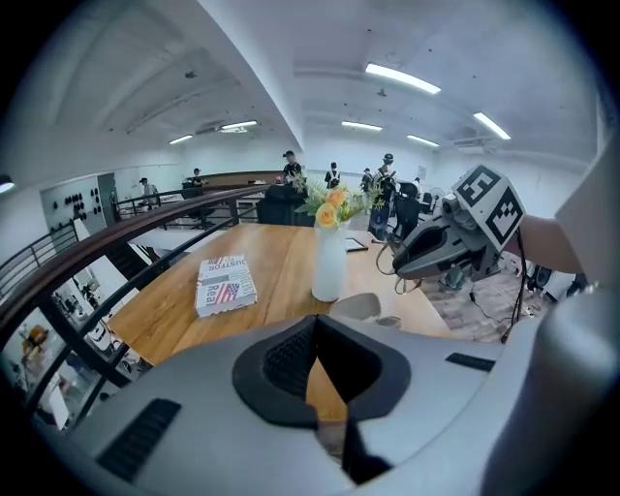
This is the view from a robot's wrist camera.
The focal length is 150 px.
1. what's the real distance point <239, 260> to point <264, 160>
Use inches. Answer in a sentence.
Taking depth into account, point <239, 260> and point <264, 160> are 237.3 in apart.
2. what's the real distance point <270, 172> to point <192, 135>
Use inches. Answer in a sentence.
Taking depth into account, point <270, 172> and point <192, 135> are 138.3 in apart.
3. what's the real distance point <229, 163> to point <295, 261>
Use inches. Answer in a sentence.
Taking depth into account, point <229, 163> and point <295, 261> are 260.8 in apart.
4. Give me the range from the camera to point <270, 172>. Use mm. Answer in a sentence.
From the lens, point <270, 172> is about 5466 mm away.
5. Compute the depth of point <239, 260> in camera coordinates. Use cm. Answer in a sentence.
The camera is separated from point <239, 260> by 52.8 cm.
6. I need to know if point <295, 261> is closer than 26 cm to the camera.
No.
